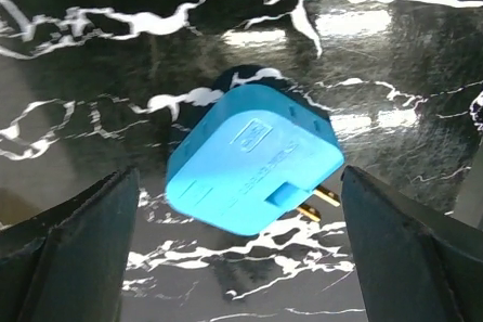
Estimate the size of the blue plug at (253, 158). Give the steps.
Real span ≈ 6.7 cm
Opposite edges: (195, 218), (305, 107)
Span in pixels = √((305 - 195)² + (218 - 107)²) = 156 px
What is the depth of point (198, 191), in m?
0.17
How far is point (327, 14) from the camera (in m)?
0.15
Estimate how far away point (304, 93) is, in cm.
16.7
